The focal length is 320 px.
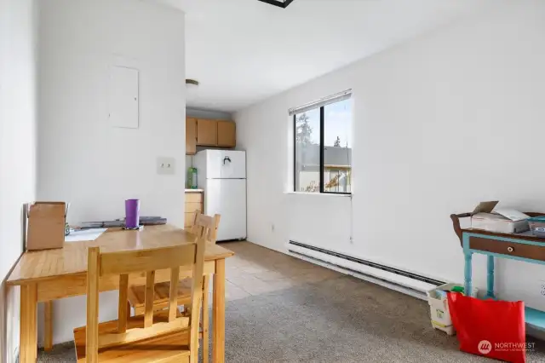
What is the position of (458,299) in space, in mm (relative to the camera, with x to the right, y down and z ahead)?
(1216, 771, 2090)

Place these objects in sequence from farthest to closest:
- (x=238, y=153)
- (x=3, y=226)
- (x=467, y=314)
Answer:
(x=238, y=153), (x=467, y=314), (x=3, y=226)

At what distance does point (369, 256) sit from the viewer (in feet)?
11.3

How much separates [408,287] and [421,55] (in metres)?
2.16

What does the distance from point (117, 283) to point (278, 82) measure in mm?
3515

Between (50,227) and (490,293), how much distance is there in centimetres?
293

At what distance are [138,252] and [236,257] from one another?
3568 millimetres

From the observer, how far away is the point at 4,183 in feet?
3.94

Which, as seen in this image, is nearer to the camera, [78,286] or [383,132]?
[78,286]

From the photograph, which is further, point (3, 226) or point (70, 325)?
point (70, 325)

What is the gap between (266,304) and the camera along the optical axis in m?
2.80

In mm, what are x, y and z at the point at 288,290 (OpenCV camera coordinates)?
(155, 1078, 3150)

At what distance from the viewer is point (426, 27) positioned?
109 inches

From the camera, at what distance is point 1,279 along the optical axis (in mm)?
1134

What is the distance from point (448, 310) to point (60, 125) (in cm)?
291

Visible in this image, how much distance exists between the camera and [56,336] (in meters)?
2.07

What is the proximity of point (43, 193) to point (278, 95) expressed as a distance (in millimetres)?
3515

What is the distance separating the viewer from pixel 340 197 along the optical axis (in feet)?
12.5

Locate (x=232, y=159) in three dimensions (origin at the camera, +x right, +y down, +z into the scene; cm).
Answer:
(-71, -38, 560)

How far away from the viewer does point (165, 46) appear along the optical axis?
2.49 metres

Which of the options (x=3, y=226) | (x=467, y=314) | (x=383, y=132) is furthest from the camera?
(x=383, y=132)

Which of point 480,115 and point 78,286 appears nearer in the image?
point 78,286

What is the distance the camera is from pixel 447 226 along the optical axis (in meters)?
2.74
